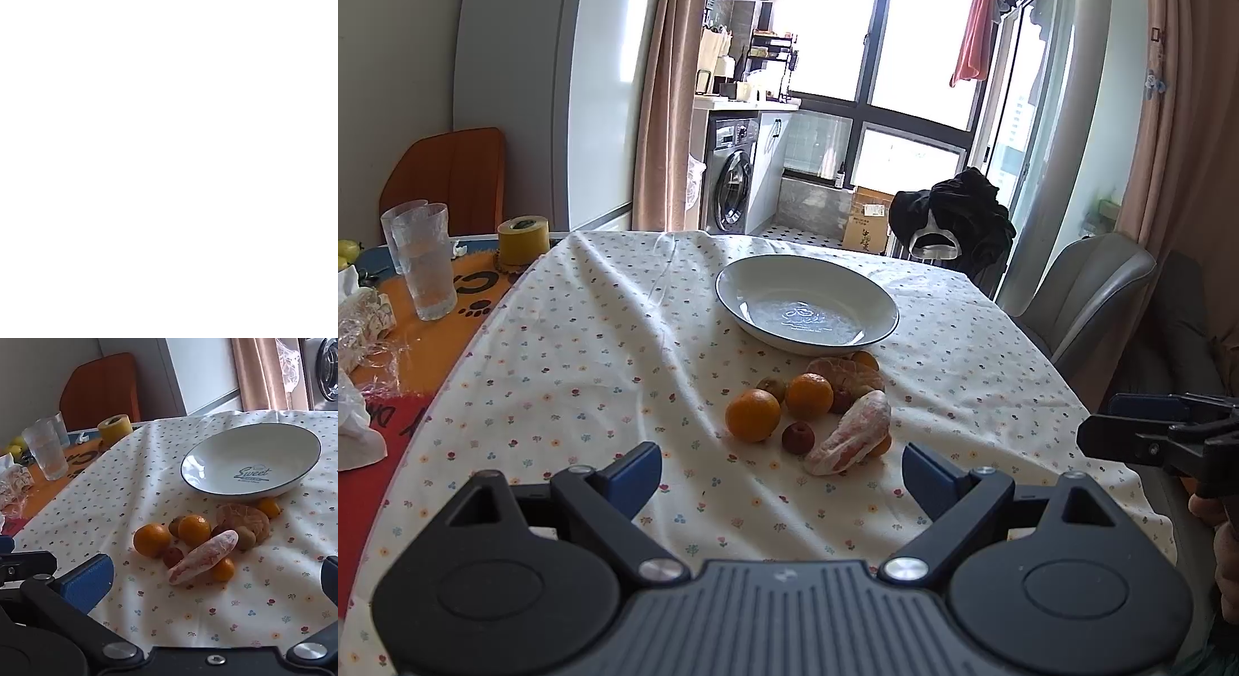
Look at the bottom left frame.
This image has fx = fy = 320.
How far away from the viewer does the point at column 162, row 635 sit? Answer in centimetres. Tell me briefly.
Measured from the camera, the point at column 162, row 635 is 29.7cm away.
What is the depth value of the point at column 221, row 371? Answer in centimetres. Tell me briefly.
The depth of the point at column 221, row 371 is 128.8cm.
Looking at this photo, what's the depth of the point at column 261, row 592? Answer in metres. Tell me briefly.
The depth of the point at column 261, row 592 is 0.301m.
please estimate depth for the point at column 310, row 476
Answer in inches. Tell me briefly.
Relative to the camera, the point at column 310, row 476 sits at a depth of 16.8in.
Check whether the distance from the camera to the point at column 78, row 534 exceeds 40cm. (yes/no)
yes
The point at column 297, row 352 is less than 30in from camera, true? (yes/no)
no
